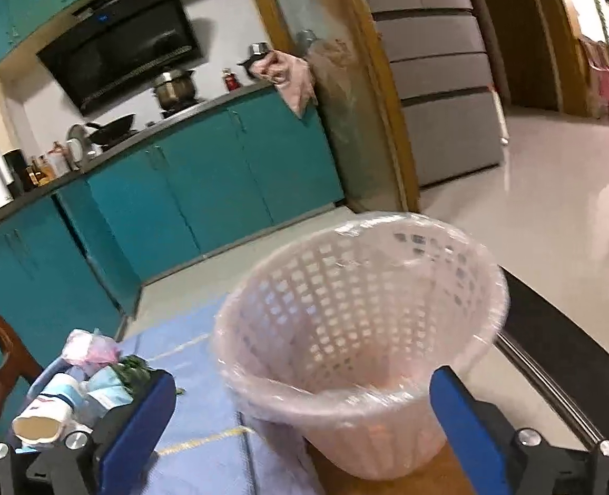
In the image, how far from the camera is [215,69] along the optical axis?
1818 millimetres

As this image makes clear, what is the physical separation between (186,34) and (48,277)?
156.1cm

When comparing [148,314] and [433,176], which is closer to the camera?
[148,314]

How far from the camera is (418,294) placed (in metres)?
0.397

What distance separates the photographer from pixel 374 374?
0.470 m

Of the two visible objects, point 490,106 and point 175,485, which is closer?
point 175,485

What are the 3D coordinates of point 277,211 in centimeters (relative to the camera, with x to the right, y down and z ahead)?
(-14.3, -19.8, 175.3)

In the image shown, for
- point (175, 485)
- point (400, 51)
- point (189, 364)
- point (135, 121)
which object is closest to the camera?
point (175, 485)

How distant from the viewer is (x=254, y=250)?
1.684 metres

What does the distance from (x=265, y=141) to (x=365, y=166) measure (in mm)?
579

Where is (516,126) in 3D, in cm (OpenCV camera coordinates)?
(198.5, -120.3, 245.8)

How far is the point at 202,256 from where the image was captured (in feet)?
5.780

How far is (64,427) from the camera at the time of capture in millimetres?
213

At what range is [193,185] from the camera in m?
1.597

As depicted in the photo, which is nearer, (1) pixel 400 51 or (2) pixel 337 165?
(1) pixel 400 51

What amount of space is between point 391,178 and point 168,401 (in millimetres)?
1076

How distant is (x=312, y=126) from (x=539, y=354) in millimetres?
1432

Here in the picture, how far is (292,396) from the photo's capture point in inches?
7.90

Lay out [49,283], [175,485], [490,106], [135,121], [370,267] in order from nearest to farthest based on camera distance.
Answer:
[175,485] → [370,267] → [49,283] → [490,106] → [135,121]

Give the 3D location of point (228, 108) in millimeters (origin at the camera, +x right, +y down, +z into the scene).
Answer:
(-371, -695, 1485)

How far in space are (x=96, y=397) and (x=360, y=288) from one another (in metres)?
0.360

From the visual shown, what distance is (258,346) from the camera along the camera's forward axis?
1.110 ft

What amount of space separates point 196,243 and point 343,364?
1.434 meters
